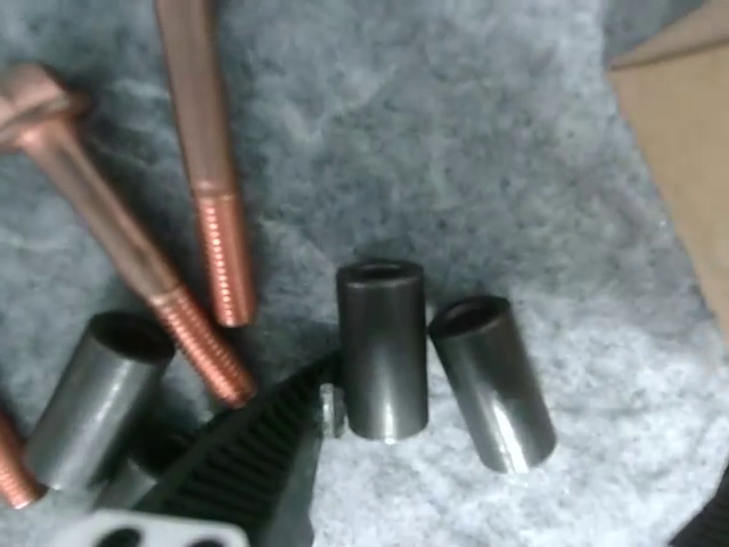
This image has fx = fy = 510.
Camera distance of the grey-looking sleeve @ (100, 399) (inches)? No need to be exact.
4 in
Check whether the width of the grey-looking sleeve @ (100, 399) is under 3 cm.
Yes
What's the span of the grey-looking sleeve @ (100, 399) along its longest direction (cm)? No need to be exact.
4 cm
